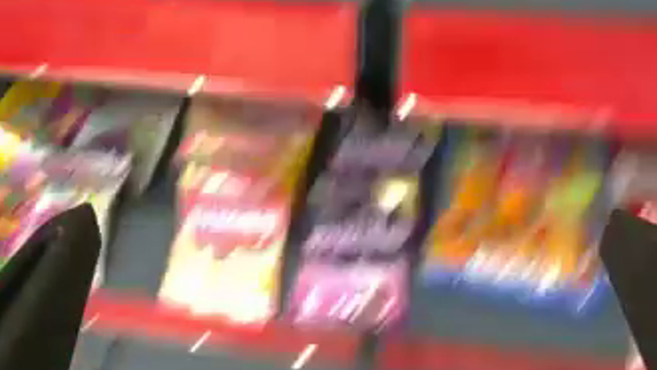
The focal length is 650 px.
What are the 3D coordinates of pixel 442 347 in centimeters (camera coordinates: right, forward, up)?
(10.6, 60.9, -15.4)

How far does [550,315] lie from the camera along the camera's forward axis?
0.607m

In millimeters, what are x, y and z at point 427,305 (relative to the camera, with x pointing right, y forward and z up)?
(92, 617, -115)

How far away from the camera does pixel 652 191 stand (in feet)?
2.103

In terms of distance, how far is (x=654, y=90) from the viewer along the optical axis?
0.839 ft

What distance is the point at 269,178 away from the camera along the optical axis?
2.144ft

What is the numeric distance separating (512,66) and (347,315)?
1.286 feet

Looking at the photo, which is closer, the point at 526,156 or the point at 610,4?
the point at 610,4

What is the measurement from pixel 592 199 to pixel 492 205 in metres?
0.097

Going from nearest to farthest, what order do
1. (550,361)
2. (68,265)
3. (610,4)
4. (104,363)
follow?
(68,265) → (610,4) → (550,361) → (104,363)

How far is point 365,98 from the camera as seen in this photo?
0.944 ft

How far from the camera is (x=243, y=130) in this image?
69.7cm

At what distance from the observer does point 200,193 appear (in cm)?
65.3

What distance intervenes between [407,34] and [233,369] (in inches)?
31.81

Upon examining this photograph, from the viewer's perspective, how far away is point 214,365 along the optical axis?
3.199 ft

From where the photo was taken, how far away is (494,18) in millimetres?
251

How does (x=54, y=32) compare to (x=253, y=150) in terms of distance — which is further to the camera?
(x=253, y=150)

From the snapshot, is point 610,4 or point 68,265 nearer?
point 68,265

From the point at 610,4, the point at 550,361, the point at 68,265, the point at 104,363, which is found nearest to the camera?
the point at 68,265

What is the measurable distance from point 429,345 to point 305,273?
135mm

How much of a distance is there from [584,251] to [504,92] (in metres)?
0.400

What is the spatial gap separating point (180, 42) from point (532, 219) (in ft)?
1.435

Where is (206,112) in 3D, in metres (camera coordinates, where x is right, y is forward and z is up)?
(-0.134, 0.720, 0.076)
